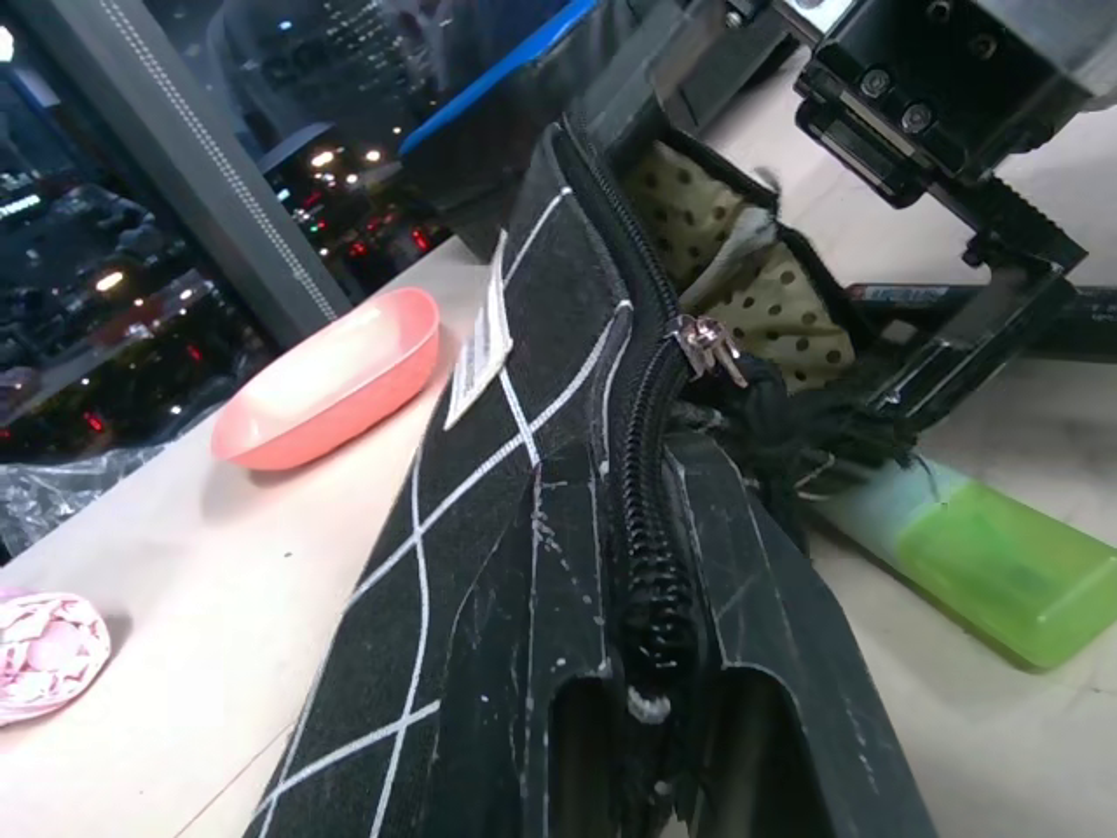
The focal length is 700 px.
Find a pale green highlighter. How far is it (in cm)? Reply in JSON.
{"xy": [1018, 575], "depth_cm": 12.9}
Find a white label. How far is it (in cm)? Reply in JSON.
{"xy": [486, 350], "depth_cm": 13.9}
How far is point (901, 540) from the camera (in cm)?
14.8
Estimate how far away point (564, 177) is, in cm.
13.2
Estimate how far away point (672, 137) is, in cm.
14.9
